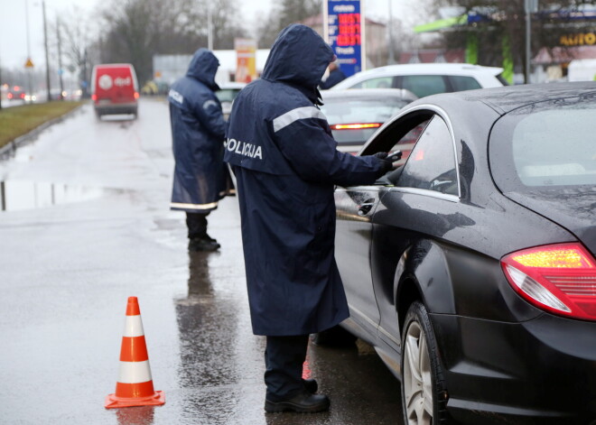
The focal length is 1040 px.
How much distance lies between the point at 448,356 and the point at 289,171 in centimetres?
141

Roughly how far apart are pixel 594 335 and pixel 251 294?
2.00 metres

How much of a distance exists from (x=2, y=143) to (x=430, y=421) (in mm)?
24576

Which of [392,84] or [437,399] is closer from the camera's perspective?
[437,399]

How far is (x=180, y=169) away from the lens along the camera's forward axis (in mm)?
10375

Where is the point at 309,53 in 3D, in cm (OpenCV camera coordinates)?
(5, -74, 485)

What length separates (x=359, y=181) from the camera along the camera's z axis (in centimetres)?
480

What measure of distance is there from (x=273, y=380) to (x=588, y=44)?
4274 centimetres

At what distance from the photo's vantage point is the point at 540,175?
12.5 ft

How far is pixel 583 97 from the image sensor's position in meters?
4.26

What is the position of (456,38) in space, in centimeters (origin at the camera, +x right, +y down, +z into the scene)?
(735, -808, 4834)

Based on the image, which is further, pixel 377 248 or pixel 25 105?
pixel 25 105

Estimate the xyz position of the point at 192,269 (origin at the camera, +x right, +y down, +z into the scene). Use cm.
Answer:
(-94, 51, 929)

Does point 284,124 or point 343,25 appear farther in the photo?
point 343,25

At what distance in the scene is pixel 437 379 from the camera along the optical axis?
3.77 metres

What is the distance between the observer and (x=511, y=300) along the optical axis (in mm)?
3352

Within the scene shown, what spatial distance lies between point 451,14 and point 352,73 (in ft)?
71.7

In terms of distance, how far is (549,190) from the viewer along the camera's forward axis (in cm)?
368

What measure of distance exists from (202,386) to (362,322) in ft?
3.19

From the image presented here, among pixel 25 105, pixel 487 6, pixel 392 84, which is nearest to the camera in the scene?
pixel 392 84

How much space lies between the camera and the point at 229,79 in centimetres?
6606

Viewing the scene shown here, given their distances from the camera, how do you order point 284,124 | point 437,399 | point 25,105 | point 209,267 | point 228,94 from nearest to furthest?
point 437,399 < point 284,124 < point 209,267 < point 228,94 < point 25,105

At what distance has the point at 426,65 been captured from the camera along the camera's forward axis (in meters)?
15.8
